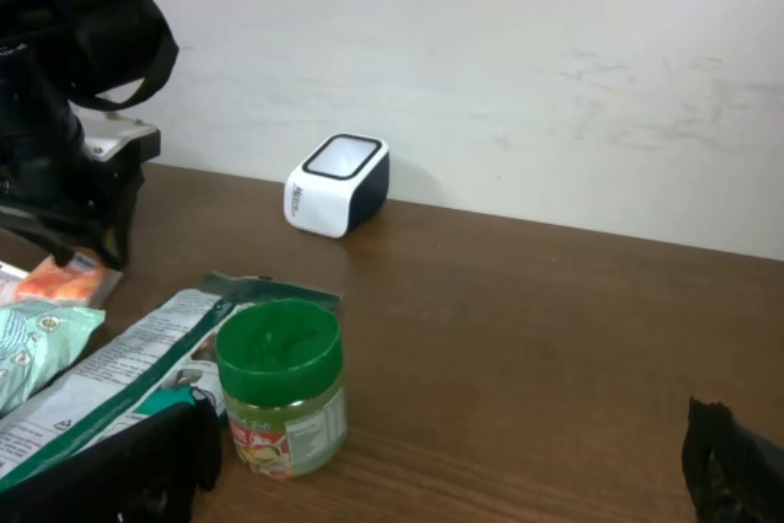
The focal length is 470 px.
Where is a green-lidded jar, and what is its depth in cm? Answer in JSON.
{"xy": [279, 346], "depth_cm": 25.0}
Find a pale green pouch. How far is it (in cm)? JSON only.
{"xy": [34, 333], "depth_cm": 30.7}
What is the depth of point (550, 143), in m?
0.580
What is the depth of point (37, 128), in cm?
28.2
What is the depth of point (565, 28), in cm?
52.1
